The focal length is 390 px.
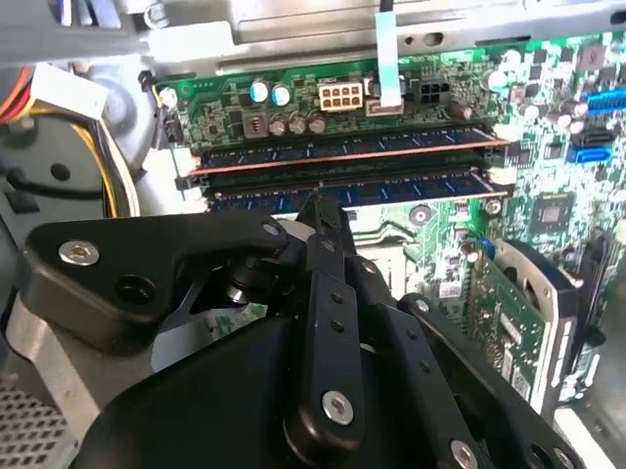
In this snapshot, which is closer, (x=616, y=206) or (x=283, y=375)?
(x=283, y=375)

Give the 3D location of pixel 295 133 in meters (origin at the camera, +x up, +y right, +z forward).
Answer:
(0.046, -0.007, 0.178)

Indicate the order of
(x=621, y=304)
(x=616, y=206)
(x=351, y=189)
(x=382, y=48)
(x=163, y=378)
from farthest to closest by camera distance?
(x=621, y=304), (x=616, y=206), (x=351, y=189), (x=382, y=48), (x=163, y=378)

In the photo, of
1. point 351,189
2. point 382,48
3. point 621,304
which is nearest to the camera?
point 382,48

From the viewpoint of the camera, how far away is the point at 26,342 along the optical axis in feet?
0.22

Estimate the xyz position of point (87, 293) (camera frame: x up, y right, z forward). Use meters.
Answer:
(-0.010, -0.036, 0.062)

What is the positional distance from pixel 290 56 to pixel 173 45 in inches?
2.08

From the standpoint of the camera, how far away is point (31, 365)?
0.07 meters

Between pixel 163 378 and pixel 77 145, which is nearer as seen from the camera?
pixel 163 378

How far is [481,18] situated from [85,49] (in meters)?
0.17

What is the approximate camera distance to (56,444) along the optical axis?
119 millimetres

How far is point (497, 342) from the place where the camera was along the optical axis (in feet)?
0.66

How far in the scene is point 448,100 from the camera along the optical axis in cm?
17.0

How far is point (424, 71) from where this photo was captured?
17.6 cm

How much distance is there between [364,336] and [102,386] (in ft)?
0.20

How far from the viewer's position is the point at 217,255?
9.4cm

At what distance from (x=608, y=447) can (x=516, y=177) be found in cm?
19.8

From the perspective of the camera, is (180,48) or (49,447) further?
(180,48)

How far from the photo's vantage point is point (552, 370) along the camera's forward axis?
16.7 centimetres

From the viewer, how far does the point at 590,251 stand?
8.66 inches

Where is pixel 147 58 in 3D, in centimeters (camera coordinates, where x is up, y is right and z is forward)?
(8.1, -7.6, 17.6)

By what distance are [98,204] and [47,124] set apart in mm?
46

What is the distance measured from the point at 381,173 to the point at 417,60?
0.05 m
